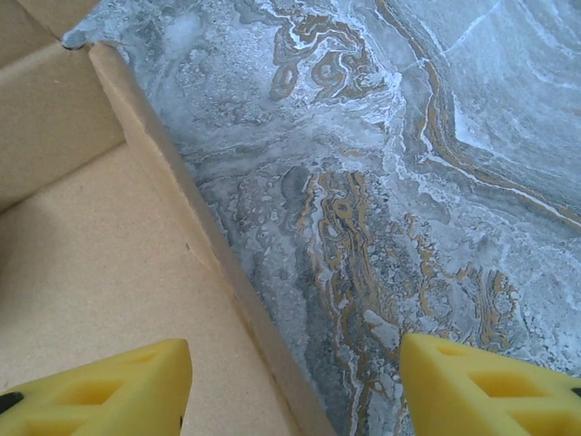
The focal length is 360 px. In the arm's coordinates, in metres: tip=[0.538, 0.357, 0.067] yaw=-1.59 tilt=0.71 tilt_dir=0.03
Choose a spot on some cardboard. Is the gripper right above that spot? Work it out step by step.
Cardboard: at (118, 262)
Where the gripper would land: (300, 341)
Error right in the picture ≈ -0.074 m
Error up in the picture ≈ 0.032 m
Picture right, in the arm's axes = (cos(yaw), sin(yaw)) = (cos(-1.59), sin(-1.59)) = (-0.019, -1.000)
Picture up, in the arm's axes = (-sin(yaw), cos(yaw)) = (1.000, -0.019)
Move = error right × picture right + error up × picture up = -0.074 × (-0.019, -1.000) + 0.032 × (1.000, -0.019) = (0.033, 0.073) m
Target = tip + move = (0.538, 0.357) + (0.033, 0.073) = (0.571, 0.430) m
Distance to move = √(0.033² + 0.073²) = 0.080 m
Lined up (within 0.02 m)? 0.080 ≥ 0.02, so no
